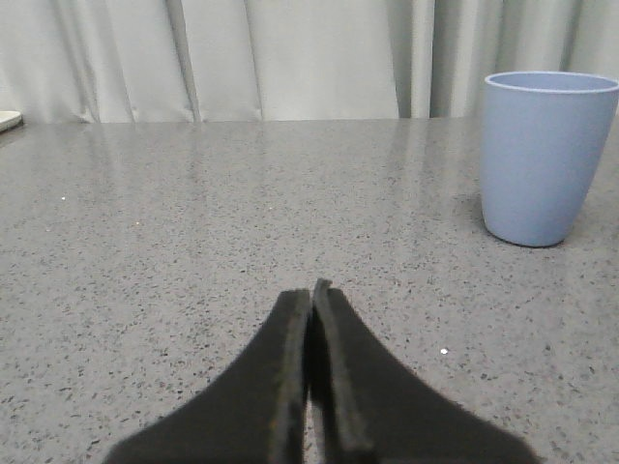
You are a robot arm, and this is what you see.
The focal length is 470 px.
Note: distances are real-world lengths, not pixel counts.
Q: distance between the spot at pixel x=37, y=234 and the spot at pixel x=324, y=275? Use a full sentence.
Going straight from the spot at pixel x=37, y=234 to the spot at pixel x=324, y=275 covers 22.2 centimeters.
From where this photo was taken, how far away is the spot at pixel x=406, y=371? Use a full sentence.
The spot at pixel x=406, y=371 has a depth from the camera of 7.9 centimeters.
Say which is more distant from the camera: the spot at pixel x=324, y=275 or the spot at pixel x=250, y=108. Use a full sentence.
Of the spot at pixel x=324, y=275 and the spot at pixel x=250, y=108, the one farther from the camera is the spot at pixel x=250, y=108.
How much further from the lens than the spot at pixel x=334, y=328 is the spot at pixel x=37, y=234? Use a full sentence.
The camera's distance to the spot at pixel x=37, y=234 is greater than its distance to the spot at pixel x=334, y=328 by 26.0 centimeters.
I need the actual distance from the spot at pixel x=250, y=108 to the spot at pixel x=406, y=371, not the on-screen one. Use a full sentence.
The real-world distance between the spot at pixel x=250, y=108 and the spot at pixel x=406, y=371 is approximately 62.3 centimeters.
Less than 100 centimeters between the lens and the spot at pixel x=228, y=210? (Y/N)
Y
Give me the direct distance from the spot at pixel x=228, y=210 to the spot at pixel x=334, y=328. Use a full sentence.
In the real scene, the spot at pixel x=228, y=210 and the spot at pixel x=334, y=328 are separated by 30.4 centimeters, point to point.
From this vantage point, how far off is the spot at pixel x=16, y=284? Use a full sentence.
The spot at pixel x=16, y=284 lies at roughly 29.1 centimeters from the camera.
